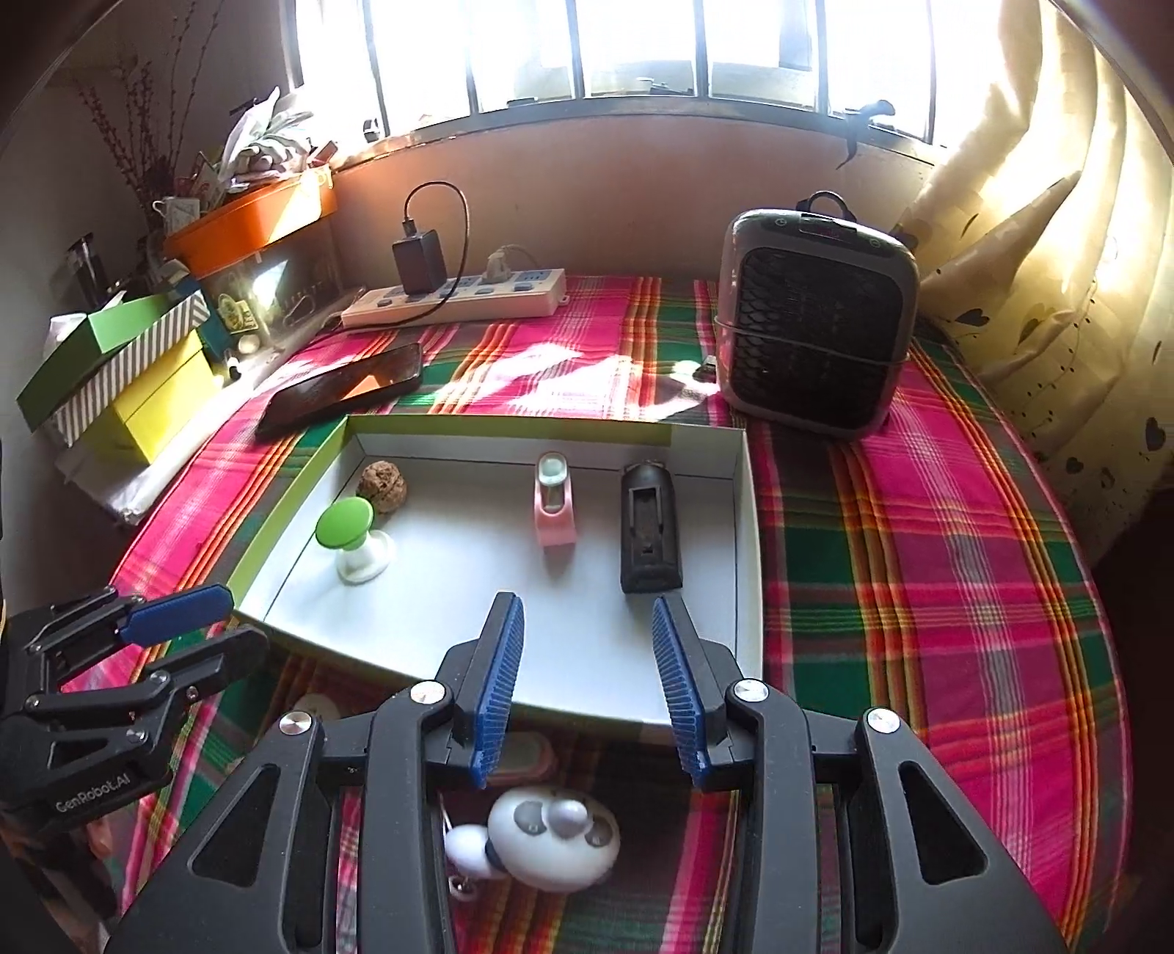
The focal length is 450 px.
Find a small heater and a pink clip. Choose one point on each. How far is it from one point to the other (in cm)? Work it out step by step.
Small heater: pixel (815, 323), depth ≈ 21.1 cm
Pink clip: pixel (555, 505), depth ≈ 21.5 cm
Offset across the image ≈ 17.1 cm
Depth offset = 21.5 - 21.1 = 0.4 cm
Straight-line distance = √(offset across the image² + depth offset²) = √(17.1² + 0.4²) = 17.1 cm
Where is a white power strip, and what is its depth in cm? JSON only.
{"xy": [456, 296], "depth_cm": 41.5}
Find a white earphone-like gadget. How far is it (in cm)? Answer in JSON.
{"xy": [551, 837], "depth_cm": 11.2}
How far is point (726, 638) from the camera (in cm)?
17.7
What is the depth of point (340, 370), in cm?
36.4
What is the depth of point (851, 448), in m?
0.255
